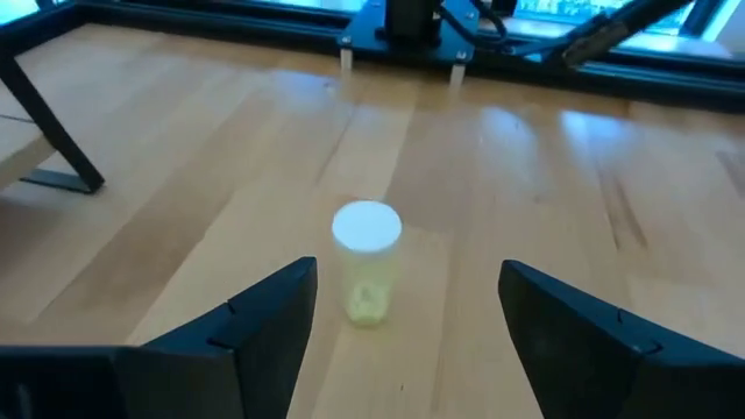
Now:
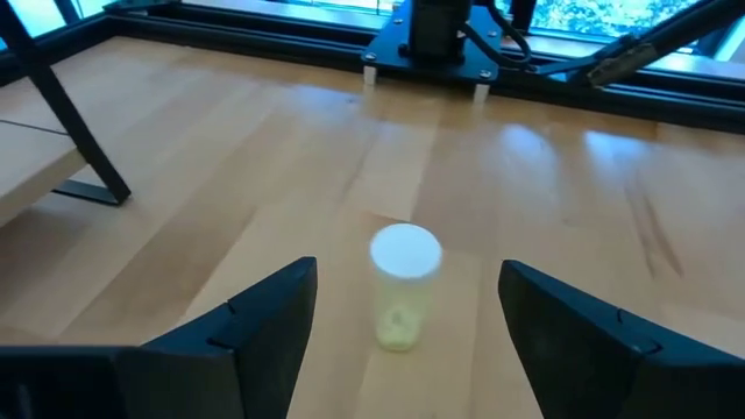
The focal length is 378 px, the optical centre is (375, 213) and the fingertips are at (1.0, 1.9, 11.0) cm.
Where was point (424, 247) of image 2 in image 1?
[385, 222]
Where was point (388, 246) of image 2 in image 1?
[348, 222]
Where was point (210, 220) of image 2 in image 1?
[185, 205]
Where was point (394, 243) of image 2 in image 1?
[355, 219]
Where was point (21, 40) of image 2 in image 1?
out of view
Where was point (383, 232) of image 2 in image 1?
[345, 209]
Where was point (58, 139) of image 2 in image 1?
[24, 126]
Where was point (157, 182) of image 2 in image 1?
[131, 169]
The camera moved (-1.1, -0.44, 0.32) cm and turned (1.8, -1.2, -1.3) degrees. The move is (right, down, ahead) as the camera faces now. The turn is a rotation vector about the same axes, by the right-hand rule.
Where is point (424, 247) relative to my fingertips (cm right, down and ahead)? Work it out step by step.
Match in image 1: (385, 222)
Lens distortion: small
Corrected for the turn = (385, 222) rotated by (-1.8, 1.2, 1.3) degrees = (393, 234)
Disparity in x = 393 − 424 = -31 px
Pixels from centre = 393 − 375 = 18 px
Depth = (focal length × move right − pixels from centre × move ahead) / disparity = (378 × (-1.1) − 18 × 0.32) / (-31) = (-415.8 − 5.76) / (-31) = -421.56 / (-31) = 13.6 cm
Right of the camera = (x − centre x) × depth / focal length = (424 − 375) × 13.6 / 378 = 1.8 cm
Down from the camera = (y − centre y) × depth / focal length = (247 − 213) × 13.6 / 378 = 1.2 cm
Offset = (right, down, depth) − fingertips = (1.8, 1.2, 13.6) − (1.0, 1.9, 11.0) = (0.8, -0.7, 2.6) cm
Between the fingers? no
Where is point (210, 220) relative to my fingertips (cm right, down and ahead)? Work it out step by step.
Match in image 1: (185, 205)
Lens distortion: small
Corrected for the turn = (185, 205) rotated by (-1.8, 1.2, 1.3) degrees = (195, 213)
Disparity in x = 195 − 210 = -15 px
Pixels from centre = 195 − 375 = -180 px
Depth = (focal length × move right − pixels from centre × move ahead) / disparity = (378 × (-1.1) − (-180) × 0.32) / (-15) = (-415.8 − (-57.6)) / (-15) = -358.2 / (-15) = 23.9 cm
Right of the camera ≈ -10.6 cm
Down from the camera ≈ 0.5 cm
Offset = (right, down, depth) − fingertips = (-10.6, 0.5, 23.9) − (1.0, 1.9, 11.0) = (-11.6, -1.4, 12.9) cm
Between the fingers? no
